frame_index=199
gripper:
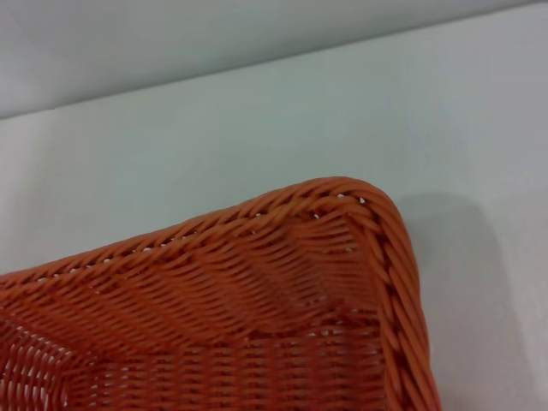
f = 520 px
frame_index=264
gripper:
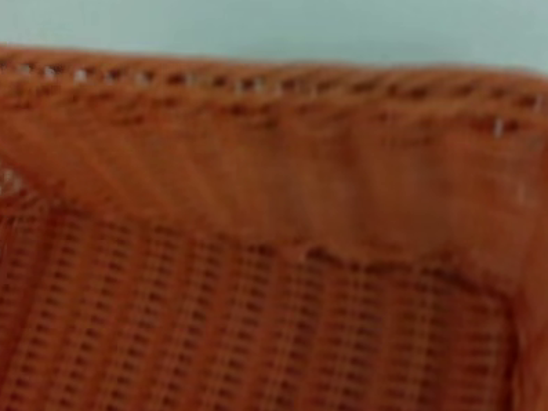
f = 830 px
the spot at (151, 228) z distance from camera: 33.7 cm.
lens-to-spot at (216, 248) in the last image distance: 32.6 cm.
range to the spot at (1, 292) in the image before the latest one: 29.4 cm.
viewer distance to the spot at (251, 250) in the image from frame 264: 32.2 cm.
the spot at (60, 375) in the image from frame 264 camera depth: 32.9 cm.
